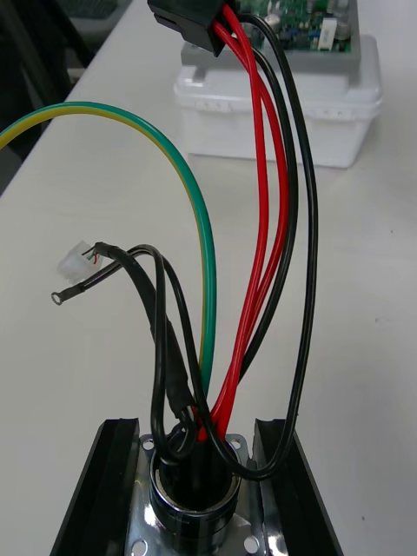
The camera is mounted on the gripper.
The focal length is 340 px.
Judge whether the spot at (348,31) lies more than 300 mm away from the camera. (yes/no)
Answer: yes
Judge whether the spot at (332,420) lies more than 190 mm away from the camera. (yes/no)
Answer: yes
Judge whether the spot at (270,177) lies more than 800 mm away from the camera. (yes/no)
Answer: no
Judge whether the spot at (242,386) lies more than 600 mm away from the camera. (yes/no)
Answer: no
